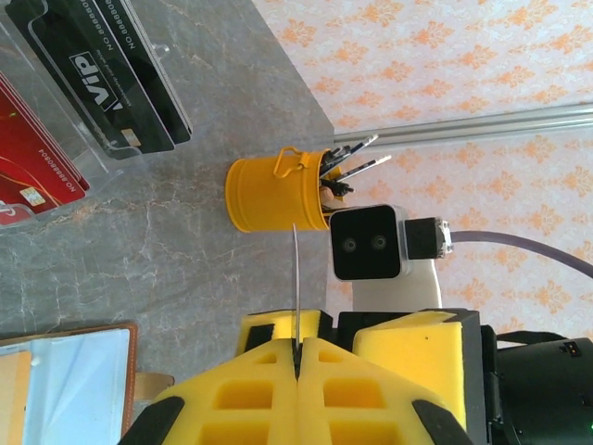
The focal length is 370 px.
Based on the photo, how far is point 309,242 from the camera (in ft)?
2.175

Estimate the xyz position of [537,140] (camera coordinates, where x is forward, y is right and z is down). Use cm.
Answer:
(71.0, 48.3, -16.3)

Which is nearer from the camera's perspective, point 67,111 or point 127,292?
point 67,111

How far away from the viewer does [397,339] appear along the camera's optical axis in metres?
0.112

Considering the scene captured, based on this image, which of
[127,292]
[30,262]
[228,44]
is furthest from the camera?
[228,44]

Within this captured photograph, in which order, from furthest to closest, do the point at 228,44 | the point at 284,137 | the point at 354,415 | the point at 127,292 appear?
the point at 284,137 > the point at 228,44 > the point at 127,292 > the point at 354,415

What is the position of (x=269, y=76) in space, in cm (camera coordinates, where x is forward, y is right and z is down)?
(53.0, -3.3, -21.4)

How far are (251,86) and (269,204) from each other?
18.2cm

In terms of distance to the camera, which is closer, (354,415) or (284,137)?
(354,415)

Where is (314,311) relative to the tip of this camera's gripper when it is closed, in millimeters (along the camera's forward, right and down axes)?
(88, 10, 9)

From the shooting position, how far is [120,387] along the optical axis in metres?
0.274

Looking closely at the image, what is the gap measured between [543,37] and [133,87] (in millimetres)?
596

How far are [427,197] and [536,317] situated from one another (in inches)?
11.65

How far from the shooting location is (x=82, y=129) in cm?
20.9

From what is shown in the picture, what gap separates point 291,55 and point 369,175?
1.118 ft

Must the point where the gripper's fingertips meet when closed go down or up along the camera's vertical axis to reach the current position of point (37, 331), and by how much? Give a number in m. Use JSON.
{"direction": "down", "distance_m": 0.033}

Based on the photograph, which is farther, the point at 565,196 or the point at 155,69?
the point at 565,196

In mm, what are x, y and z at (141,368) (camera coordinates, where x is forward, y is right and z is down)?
(303, -126, 122)

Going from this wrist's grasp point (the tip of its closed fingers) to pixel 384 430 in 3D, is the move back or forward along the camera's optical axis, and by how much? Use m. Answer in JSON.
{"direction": "back", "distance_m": 0.036}

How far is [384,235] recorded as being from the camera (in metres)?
0.200

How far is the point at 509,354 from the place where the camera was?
0.696 ft

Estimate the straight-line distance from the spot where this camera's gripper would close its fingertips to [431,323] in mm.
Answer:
52

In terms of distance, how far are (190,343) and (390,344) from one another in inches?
11.52

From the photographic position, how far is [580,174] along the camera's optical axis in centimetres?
66.7

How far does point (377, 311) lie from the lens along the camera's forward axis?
206 mm

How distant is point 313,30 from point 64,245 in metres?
0.462

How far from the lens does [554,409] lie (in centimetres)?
19.0
